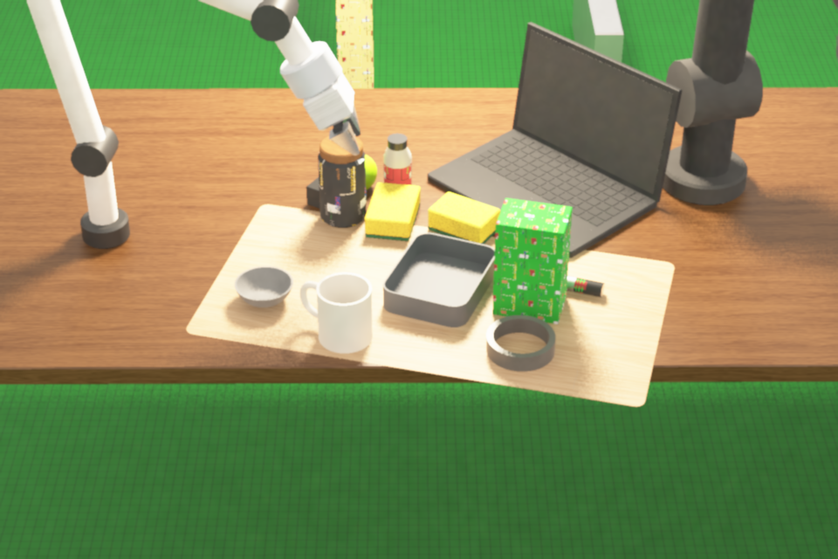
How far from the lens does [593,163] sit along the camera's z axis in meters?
2.531

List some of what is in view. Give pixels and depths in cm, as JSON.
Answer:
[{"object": "battery", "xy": [585, 286], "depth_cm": 227.5}, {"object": "jar", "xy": [341, 184], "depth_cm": 237.0}]

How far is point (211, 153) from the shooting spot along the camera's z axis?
2.596 meters

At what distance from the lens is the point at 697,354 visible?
2.179 m

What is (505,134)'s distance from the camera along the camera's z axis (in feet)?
8.596

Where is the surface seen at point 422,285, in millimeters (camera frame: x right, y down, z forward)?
(6, 8, 2300)

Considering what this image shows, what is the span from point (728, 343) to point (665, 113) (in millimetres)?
394

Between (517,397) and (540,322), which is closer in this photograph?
(540,322)

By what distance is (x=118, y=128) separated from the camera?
265.8 cm

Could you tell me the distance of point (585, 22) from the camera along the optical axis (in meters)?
3.976

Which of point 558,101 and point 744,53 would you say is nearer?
point 744,53

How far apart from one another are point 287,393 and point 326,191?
77.4 cm

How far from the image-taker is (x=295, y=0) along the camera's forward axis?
2.160m

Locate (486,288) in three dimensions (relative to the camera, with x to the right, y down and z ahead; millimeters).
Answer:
(96, 13, 2293)

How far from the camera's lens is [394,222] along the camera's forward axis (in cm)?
237.7

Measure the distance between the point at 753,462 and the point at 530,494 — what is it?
1.368ft

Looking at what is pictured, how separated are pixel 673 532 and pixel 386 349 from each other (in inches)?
32.70

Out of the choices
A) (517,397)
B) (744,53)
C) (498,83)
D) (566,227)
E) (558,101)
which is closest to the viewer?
(566,227)
